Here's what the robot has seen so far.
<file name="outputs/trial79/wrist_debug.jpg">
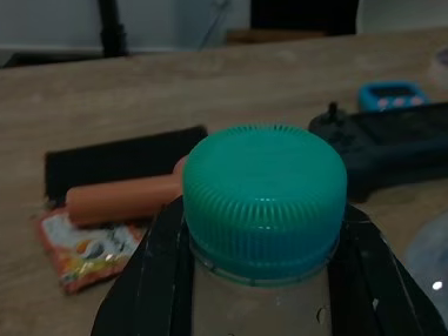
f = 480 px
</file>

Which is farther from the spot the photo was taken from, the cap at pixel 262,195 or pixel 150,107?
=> Pixel 150,107
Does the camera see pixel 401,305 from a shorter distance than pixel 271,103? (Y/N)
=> Y
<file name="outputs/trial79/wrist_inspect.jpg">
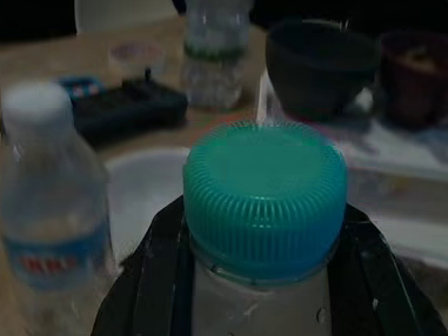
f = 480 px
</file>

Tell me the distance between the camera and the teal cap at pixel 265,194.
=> About 74 millimeters
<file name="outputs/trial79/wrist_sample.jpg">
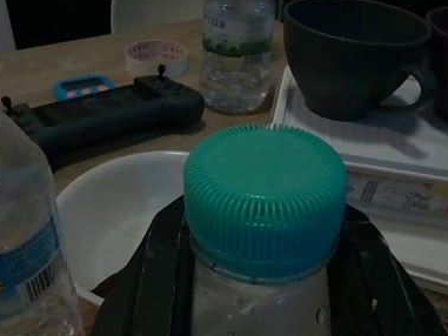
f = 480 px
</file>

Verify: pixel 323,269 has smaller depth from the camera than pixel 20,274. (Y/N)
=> Y
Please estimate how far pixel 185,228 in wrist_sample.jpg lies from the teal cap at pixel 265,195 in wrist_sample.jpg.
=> About 19 millimeters
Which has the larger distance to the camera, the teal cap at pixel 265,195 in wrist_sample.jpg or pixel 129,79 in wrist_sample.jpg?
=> Pixel 129,79 in wrist_sample.jpg
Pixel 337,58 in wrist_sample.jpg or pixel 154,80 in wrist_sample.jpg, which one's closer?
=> Pixel 337,58 in wrist_sample.jpg
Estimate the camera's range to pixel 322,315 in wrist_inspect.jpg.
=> About 86 millimeters
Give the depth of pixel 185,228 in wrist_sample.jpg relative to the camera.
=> About 83 millimeters
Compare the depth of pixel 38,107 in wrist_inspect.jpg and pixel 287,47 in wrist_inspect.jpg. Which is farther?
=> Pixel 287,47 in wrist_inspect.jpg
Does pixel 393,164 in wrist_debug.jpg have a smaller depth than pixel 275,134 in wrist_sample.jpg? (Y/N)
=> N
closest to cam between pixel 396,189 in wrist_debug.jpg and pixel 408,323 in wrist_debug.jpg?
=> Pixel 408,323 in wrist_debug.jpg
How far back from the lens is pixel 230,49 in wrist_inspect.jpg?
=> About 571 millimeters
